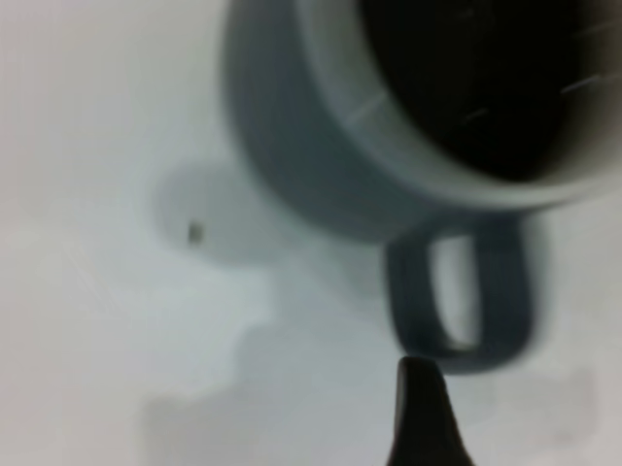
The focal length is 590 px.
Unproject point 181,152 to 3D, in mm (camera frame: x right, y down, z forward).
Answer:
(-40, -27, 190)

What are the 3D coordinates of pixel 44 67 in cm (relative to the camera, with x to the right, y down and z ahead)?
(-7.9, -5.2, 18.1)

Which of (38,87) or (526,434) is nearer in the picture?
(38,87)

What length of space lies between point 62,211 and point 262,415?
93 mm

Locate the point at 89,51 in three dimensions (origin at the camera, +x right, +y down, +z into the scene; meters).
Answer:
(-0.066, -0.057, 0.184)

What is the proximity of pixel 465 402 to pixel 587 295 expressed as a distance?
6.2cm

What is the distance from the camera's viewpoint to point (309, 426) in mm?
204

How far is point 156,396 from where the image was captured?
19.4 cm

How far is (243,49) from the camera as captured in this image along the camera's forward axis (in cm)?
19.6

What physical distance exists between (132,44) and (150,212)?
0.053 m

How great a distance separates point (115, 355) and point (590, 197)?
17.8 centimetres

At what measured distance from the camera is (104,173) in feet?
0.610

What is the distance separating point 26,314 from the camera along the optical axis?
7.25 inches

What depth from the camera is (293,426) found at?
20.3 centimetres

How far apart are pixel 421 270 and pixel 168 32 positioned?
11.6 centimetres

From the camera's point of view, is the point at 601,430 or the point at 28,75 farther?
the point at 601,430

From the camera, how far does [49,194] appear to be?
183 mm

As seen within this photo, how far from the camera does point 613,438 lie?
227 millimetres

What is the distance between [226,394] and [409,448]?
0.384 ft

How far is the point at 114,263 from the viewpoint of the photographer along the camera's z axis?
18.8cm
